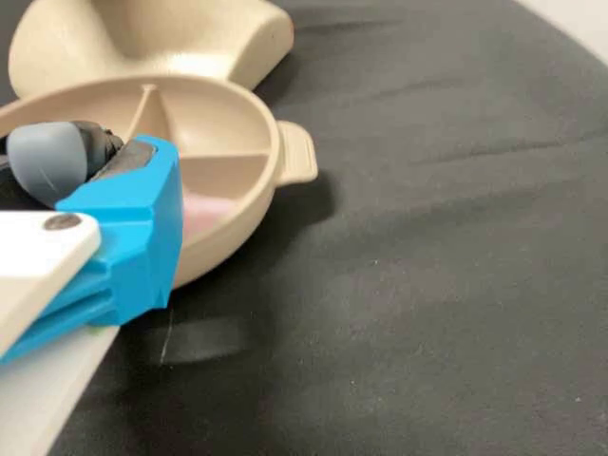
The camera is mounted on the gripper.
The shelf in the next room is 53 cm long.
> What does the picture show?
A blue and white gripper reaches over a beige divided dish on a dark cloth-like surface, with another beige container behind it.
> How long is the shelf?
53 cm
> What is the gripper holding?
Nothing clearly visible
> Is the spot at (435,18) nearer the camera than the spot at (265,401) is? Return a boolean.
false
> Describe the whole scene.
A beige dish with divided compartments and a tab handle sits on a dark, slightly wrinkled surface, with something pink in one compartment. Another beige container stands behind it. A blue and white gripper with a grey tip extends in from the left, and the right side of the surface is mostly empty.
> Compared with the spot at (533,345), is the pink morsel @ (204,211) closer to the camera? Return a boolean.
false
